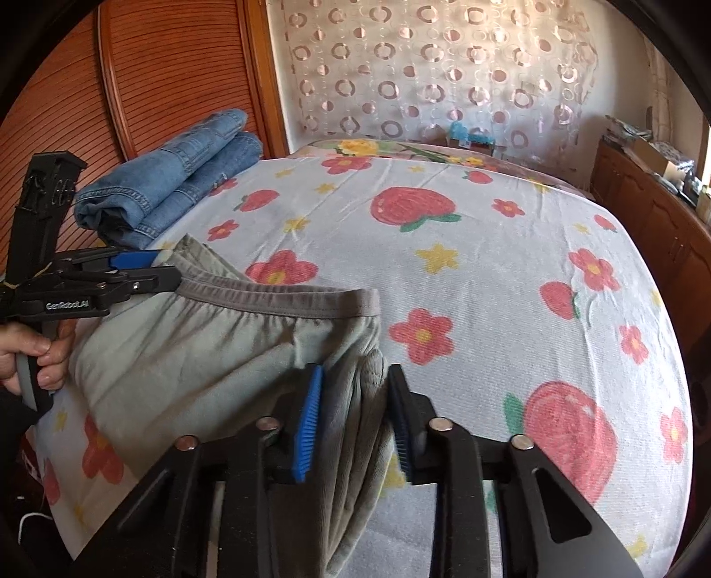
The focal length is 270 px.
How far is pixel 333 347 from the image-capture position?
0.141 metres

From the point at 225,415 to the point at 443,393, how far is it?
10.7 centimetres

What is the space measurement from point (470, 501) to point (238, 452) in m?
0.059

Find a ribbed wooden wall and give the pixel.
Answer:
(156, 89)

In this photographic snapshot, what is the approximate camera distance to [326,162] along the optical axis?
328mm

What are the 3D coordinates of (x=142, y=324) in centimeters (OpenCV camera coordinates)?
(-15.2, 1.2, 16.0)

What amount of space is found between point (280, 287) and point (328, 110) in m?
2.171

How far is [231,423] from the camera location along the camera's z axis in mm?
121

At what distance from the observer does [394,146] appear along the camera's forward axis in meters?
1.234

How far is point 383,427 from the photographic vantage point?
10.8 centimetres

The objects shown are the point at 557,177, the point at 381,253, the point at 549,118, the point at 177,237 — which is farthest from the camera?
the point at 557,177

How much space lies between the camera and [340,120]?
1786mm

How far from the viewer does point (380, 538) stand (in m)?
0.086

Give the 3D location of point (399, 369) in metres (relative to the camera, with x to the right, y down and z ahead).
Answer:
(0.019, 0.025, 0.112)

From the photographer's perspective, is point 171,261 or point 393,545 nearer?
point 393,545

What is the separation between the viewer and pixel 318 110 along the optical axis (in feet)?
5.794

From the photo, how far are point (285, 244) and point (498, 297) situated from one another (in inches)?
6.49

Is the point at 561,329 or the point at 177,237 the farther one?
the point at 177,237

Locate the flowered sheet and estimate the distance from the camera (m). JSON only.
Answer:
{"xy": [489, 289], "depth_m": 0.168}
